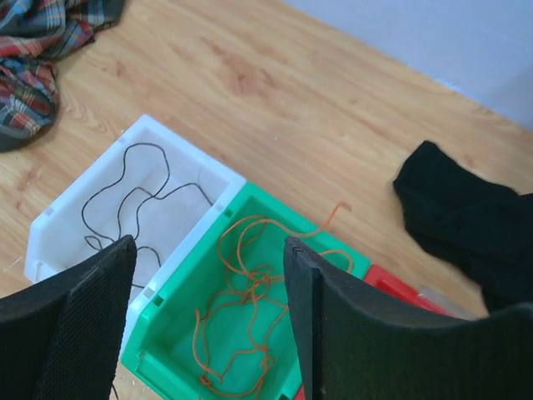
Question: Current distance from fingertips to the white plastic bin at column 177, row 217 (inches)? A rough figure will do.
Answer: 9

Question: How far are the fingers' ends from the black garment at column 504, row 233 (inches)? A rough figure will do.
Answer: 11

